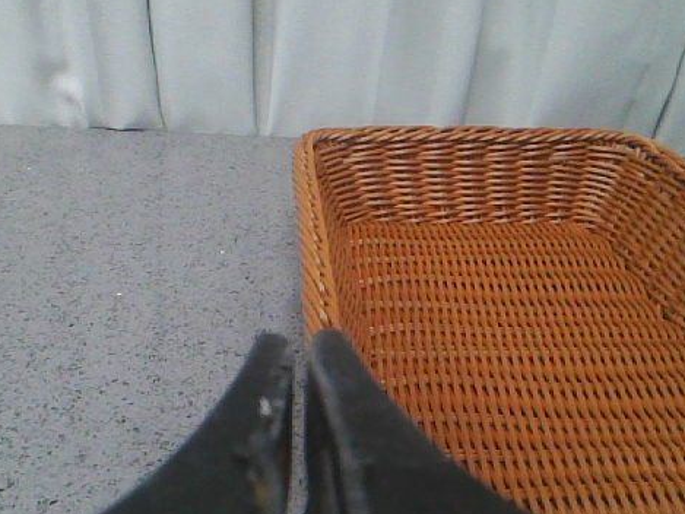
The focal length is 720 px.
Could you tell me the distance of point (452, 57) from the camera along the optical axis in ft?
1.962

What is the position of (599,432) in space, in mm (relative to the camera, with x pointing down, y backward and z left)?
(76, -331, -112)

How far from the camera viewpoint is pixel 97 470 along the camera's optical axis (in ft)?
0.992

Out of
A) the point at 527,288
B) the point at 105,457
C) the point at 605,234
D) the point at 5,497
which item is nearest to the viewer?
the point at 5,497

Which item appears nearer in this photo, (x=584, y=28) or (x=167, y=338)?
(x=167, y=338)

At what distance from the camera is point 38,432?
0.317 metres

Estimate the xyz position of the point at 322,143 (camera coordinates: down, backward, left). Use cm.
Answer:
(-7.3, -46.3, 1.3)

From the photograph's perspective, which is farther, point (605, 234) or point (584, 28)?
point (584, 28)

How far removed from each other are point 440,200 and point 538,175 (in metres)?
0.068

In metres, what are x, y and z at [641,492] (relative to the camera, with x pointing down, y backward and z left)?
(0.093, -0.303, -0.118)

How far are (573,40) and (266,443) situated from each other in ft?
1.867

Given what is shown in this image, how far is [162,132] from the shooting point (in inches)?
24.37

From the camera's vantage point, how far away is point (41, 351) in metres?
0.363

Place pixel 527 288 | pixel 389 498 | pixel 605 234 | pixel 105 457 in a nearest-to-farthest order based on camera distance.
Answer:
pixel 389 498, pixel 105 457, pixel 527 288, pixel 605 234

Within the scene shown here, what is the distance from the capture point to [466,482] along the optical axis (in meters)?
0.071

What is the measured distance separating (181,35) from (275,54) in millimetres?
77

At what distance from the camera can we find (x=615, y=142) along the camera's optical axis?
0.487 metres

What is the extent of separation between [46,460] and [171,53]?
0.370m

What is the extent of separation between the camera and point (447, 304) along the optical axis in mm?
404

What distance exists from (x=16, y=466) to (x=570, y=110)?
0.501 meters

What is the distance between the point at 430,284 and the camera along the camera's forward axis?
1.378 feet

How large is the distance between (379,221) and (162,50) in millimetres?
242

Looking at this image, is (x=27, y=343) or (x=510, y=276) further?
(x=510, y=276)
